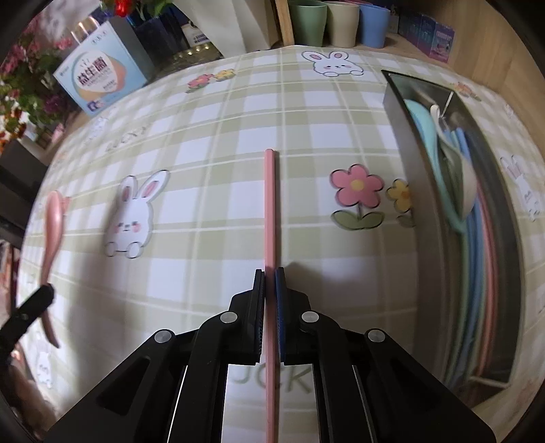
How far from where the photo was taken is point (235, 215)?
15.4cm

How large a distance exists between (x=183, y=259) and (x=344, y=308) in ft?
0.386

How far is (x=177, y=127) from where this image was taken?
0.700ft

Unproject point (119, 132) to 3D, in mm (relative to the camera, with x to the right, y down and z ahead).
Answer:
(-241, -153, 252)

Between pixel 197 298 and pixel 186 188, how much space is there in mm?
93

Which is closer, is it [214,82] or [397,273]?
[397,273]

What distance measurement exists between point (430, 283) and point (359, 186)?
0.086 meters

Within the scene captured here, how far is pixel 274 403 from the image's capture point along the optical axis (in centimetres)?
9.9

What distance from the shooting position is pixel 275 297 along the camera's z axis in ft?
0.412

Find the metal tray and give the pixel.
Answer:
[402,143]

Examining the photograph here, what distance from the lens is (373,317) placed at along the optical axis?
111 millimetres

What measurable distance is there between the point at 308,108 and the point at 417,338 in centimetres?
21.7

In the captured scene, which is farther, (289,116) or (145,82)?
(145,82)

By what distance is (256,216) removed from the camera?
150mm

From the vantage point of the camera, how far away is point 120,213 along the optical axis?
180 millimetres

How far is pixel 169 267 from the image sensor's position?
14.7cm

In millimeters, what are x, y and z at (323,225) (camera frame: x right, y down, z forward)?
(37, -1, 139)

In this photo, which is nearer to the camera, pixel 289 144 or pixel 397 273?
pixel 397 273
